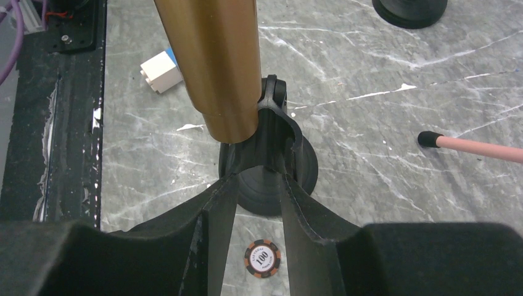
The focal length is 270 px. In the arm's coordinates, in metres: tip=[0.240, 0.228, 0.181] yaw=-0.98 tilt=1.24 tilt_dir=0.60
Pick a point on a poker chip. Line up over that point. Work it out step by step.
Poker chip: at (262, 258)
Going straight down, the gripper lands at: (266, 216)
Offset right in the image ~ -0.003 m
Offset up in the image ~ -0.046 m
Image right, in the arm's axes = (cos(yaw), sin(yaw)) = (cos(-0.98), sin(-0.98)) = (0.557, -0.830)
Image up, in the arm's axes = (-sin(yaw), cos(yaw)) = (0.830, 0.557)
Move = offset right * image right + offset up * image up = -0.003 * (0.557, -0.830) + (-0.046) * (0.830, 0.557) = (-0.040, -0.023) m
Goal = tip + move = (0.240, 0.228) + (-0.040, -0.023) = (0.200, 0.205) m
Length of the move = sqrt((-0.040)**2 + (-0.023)**2) = 0.046 m
Lined up to begin with (within 0.02 m)? 0.046 >= 0.02, so no
